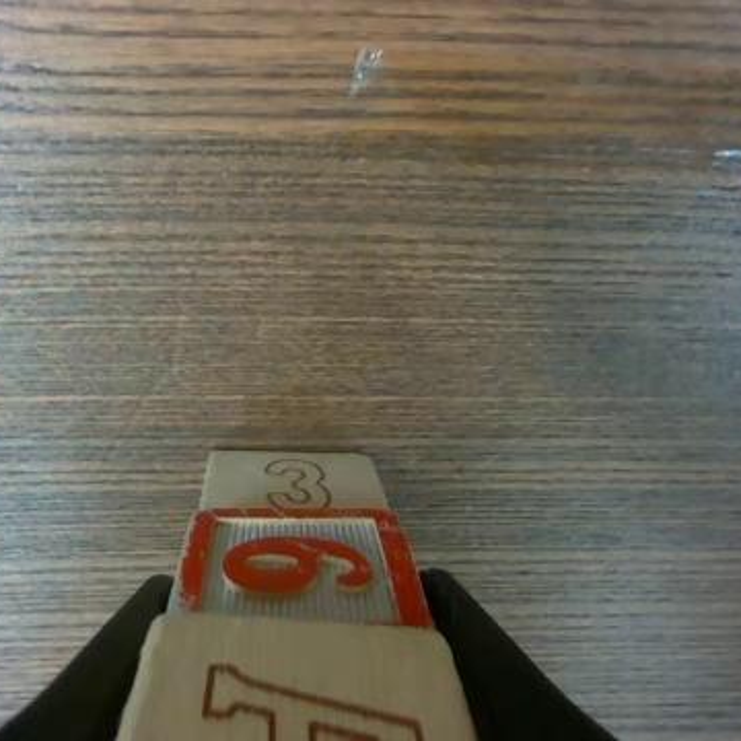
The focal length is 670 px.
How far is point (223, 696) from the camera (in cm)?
6.1
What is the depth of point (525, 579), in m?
0.138
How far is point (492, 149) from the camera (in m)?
0.113
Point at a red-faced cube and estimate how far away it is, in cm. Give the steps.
Position in the image: (303, 565)
Edge pixels: (183, 555), (415, 569)
Span in pixels = sqrt((415 - 183)**2 + (569 - 555)**2) = 232 px
Physical span ~ 2.9 cm
Distance from the camera = focal length * physical span / span in pixels = 670 * 2.9 / 232 = 8.4 cm
